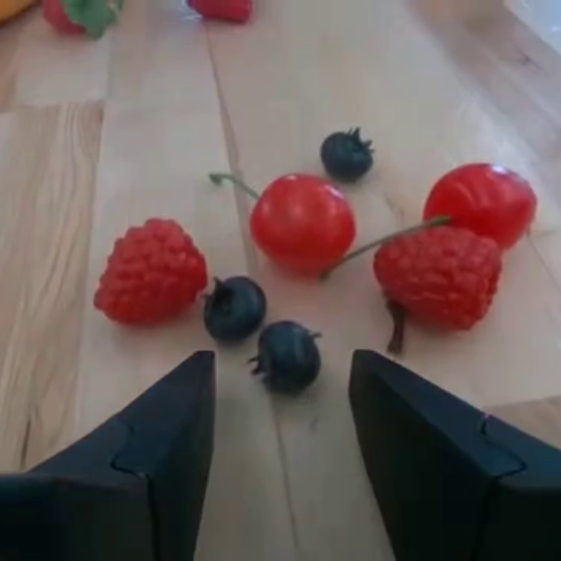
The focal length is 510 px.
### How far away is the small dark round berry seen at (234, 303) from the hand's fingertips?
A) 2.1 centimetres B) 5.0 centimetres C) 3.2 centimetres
A

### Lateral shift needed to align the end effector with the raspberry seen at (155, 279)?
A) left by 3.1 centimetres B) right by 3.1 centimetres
A

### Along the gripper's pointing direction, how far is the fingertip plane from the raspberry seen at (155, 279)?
1.2 centimetres.

